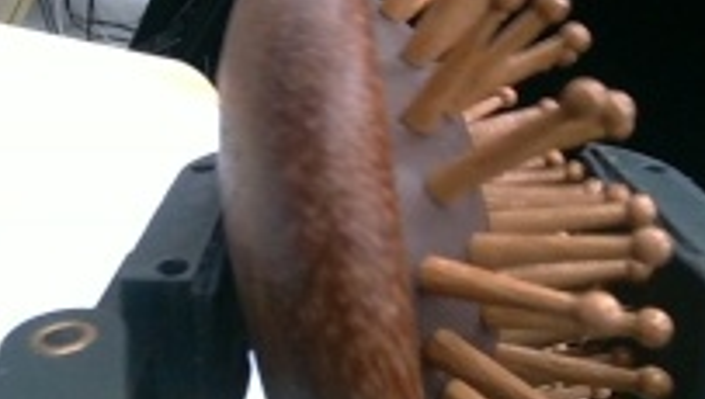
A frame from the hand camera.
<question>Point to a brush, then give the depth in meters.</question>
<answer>(352, 268), 0.064 m</answer>
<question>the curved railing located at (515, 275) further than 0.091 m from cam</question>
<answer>Can't see any curved railing.</answer>
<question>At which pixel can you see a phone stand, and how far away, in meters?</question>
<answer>Not in this picture.</answer>
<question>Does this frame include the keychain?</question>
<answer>No.</answer>
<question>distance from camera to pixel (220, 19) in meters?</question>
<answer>1.435</answer>
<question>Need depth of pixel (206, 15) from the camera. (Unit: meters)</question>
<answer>1.430</answer>
